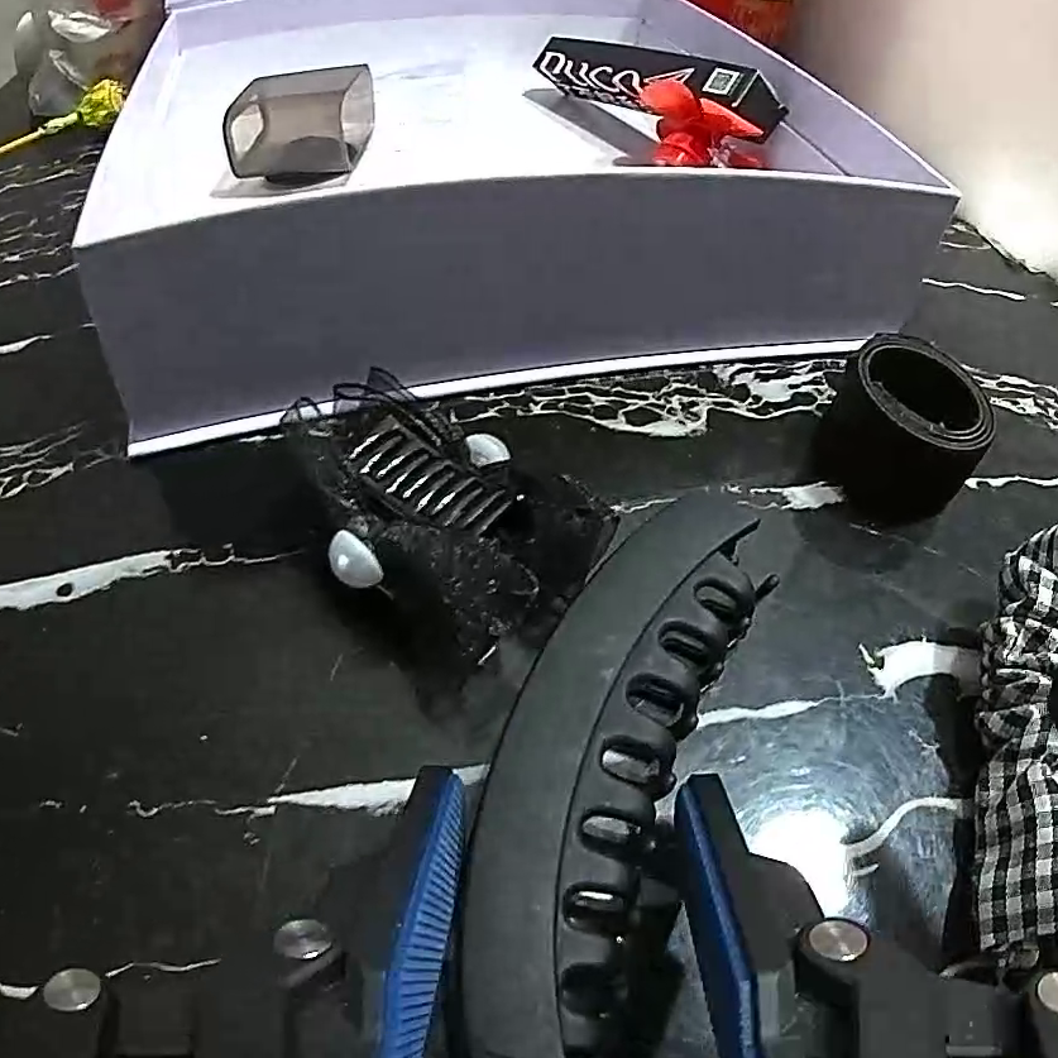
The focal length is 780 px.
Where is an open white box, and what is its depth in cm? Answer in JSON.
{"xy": [503, 295], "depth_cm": 16.8}
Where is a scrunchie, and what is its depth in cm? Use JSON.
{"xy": [1034, 750], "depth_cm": 12.8}
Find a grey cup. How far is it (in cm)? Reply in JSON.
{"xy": [301, 130], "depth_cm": 21.3}
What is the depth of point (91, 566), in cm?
14.7
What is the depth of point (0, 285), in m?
0.203
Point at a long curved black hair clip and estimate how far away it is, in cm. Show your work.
Position in the image: (604, 737)
Opposite edges: (482, 795), (651, 849)
Apparent span = √((651 − 482)² + (849 − 795)²) = 177 px
True span ≈ 2.8 cm
Distance from the camera = focal length × true span / apparent span = 780 × 2.8 / 177 = 12.3 cm
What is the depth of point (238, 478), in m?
0.165
